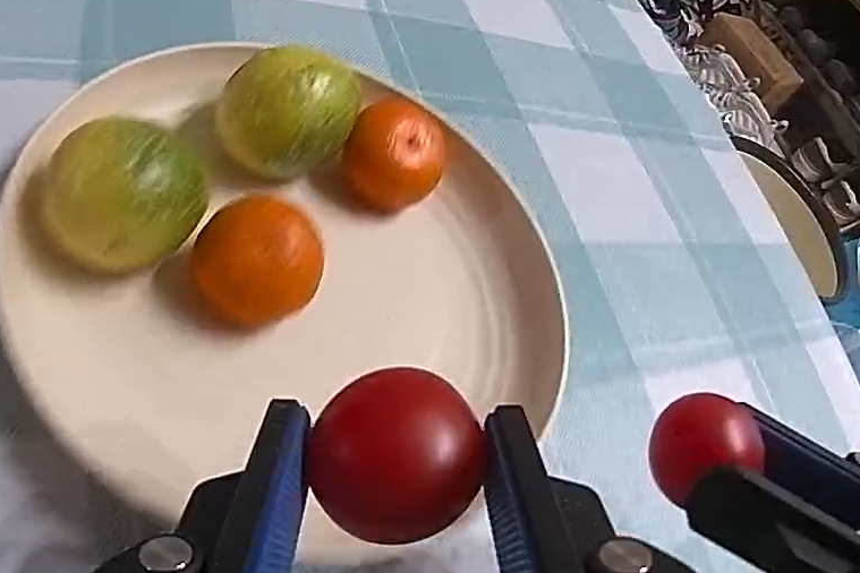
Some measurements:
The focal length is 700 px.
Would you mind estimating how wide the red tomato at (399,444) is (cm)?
3.1 centimetres
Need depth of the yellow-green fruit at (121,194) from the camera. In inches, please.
7.3 inches
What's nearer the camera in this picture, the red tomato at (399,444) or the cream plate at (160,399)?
the red tomato
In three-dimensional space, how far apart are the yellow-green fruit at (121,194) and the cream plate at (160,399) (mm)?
62 millimetres
